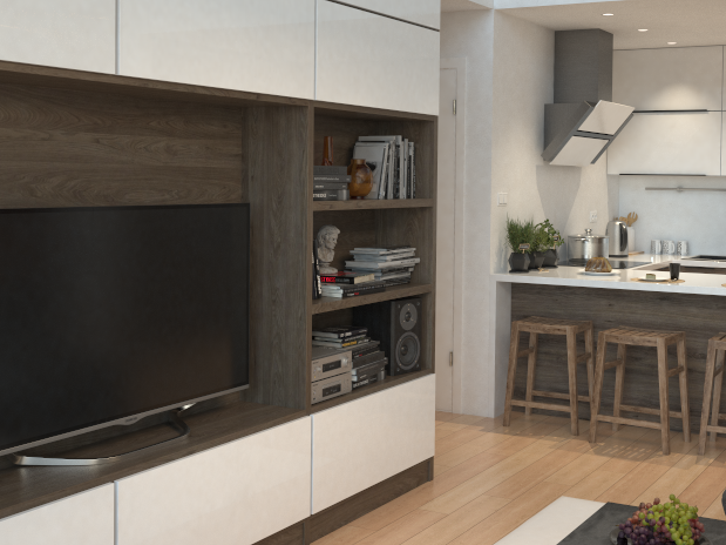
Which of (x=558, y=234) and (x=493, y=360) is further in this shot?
(x=558, y=234)

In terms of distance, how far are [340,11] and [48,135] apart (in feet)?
4.21

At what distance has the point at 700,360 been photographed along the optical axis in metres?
5.70

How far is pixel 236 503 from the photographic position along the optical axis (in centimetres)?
365

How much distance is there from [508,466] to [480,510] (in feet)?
2.29

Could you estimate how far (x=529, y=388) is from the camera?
619 cm

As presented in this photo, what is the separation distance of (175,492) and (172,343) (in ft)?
1.68

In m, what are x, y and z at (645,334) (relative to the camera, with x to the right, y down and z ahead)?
(1.52, 0.33, 5.51)

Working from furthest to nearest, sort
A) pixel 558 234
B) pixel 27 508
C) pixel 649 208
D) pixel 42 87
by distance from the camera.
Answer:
pixel 649 208, pixel 558 234, pixel 42 87, pixel 27 508

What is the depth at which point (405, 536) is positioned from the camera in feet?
13.6

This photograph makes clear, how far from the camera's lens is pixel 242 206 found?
388 cm

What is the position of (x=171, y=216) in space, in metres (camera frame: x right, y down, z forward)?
(-0.64, -0.19, 3.57)

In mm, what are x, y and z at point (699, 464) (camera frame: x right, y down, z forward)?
(1678, 958, 5136)

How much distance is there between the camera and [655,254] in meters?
7.83

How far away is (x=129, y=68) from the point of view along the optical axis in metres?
3.09

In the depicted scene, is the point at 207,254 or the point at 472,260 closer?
the point at 207,254

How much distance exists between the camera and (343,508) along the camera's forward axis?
4.28 meters

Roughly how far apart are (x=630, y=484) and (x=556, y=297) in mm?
1561

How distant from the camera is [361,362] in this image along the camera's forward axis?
173 inches

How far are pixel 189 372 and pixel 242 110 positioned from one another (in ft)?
3.43

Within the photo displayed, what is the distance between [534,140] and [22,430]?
424 centimetres

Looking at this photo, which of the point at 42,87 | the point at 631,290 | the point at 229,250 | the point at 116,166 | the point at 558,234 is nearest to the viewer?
the point at 42,87

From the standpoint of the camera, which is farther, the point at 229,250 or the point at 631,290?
the point at 631,290
